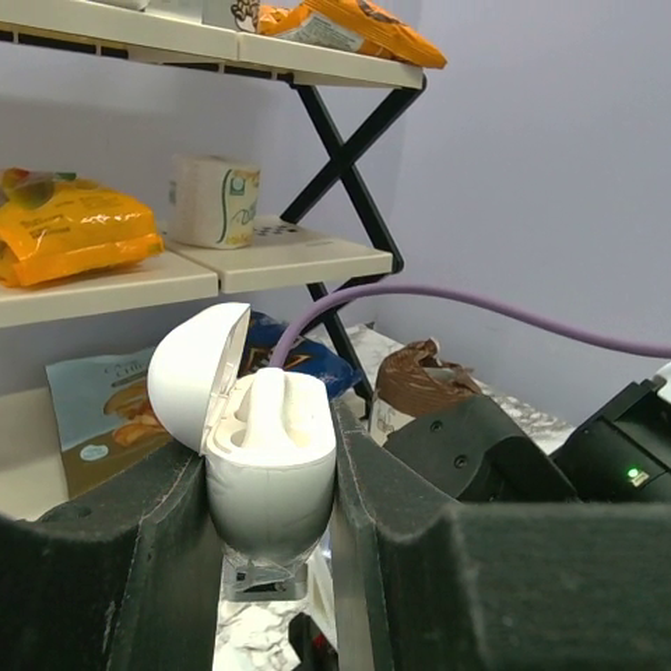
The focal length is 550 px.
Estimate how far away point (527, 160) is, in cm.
82.1
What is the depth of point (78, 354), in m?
0.737
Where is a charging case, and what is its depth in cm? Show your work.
Position in the image: (260, 427)
Endpoints: (196, 316), (315, 544)
Size in pixels = √((315 - 196)² + (544 - 316)²) = 257 px
Actual size ≈ 4.9 cm
Depth = focal length · actual size / size in pixels = 550 · 4.9 / 257 = 10.5 cm
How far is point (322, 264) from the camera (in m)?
0.583
